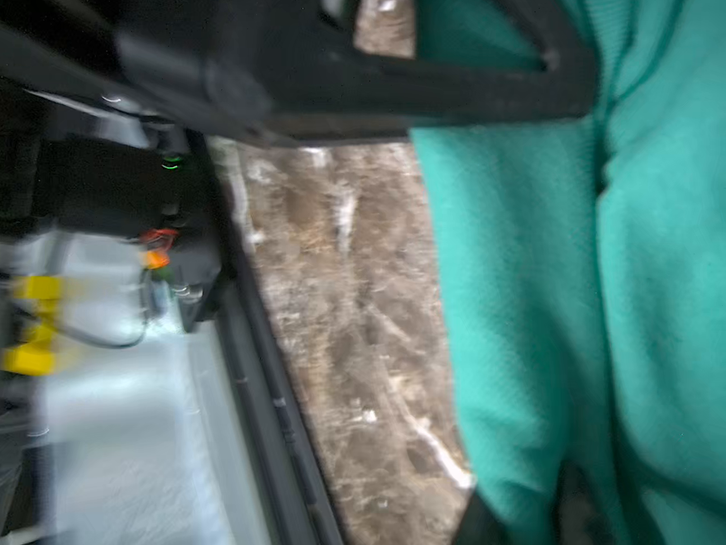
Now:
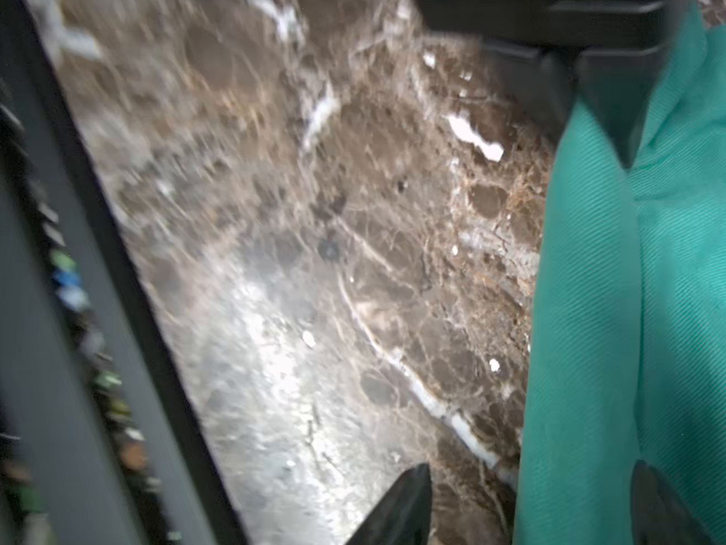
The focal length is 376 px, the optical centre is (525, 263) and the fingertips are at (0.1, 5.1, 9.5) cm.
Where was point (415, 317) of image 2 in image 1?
[432, 383]
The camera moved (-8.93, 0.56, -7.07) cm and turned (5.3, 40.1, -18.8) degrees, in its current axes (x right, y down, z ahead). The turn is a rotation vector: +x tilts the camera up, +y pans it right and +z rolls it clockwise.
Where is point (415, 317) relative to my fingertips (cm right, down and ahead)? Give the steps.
Same point in image 1: (432, 383)
Lens distortion: small
With the camera's turn undone = (432, 383) rotated by (-5.3, -40.1, 18.8) degrees = (-96, 397)
Parallax in x = -96 − 415 = -511 px
Pixels from centre = -96 − 525 = -621 px
Depth = (focal length × move right − pixels from centre × move ahead) ÷ parallax = (376 × (-8.93) − (-621) × (-7.07)) ÷ (-511) = (-3357.68 − 4390.47) ÷ (-511) = -7748.15 ÷ (-511) = 15.2 cm
Right of the camera ≈ -4.4 cm
Down from the camera ≈ 2.0 cm
Offset = (right, down, depth) − fingertips = (-4.4, 2.0, 15.2) − (0.1, 5.1, 9.5) = (-4.5, -3.1, 5.7) cm
Would the fingertips close on that exact spot? no
